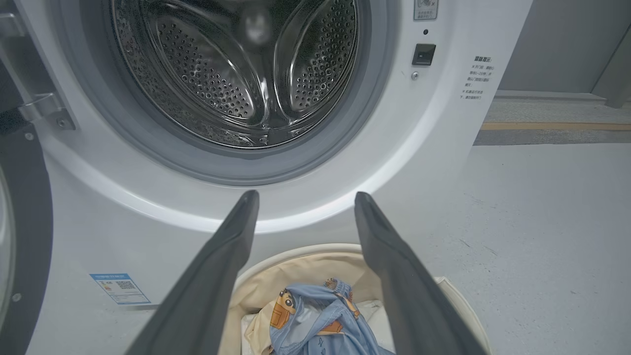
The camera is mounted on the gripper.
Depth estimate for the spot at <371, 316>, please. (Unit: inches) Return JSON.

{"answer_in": 16.3}

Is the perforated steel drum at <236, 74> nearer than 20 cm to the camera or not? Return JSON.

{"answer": false}

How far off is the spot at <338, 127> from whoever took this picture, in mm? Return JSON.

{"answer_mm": 300}

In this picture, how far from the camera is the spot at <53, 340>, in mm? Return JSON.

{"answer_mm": 445}

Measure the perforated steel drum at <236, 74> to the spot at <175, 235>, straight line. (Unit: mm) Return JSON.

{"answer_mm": 412}

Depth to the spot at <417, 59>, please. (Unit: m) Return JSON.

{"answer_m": 0.260}

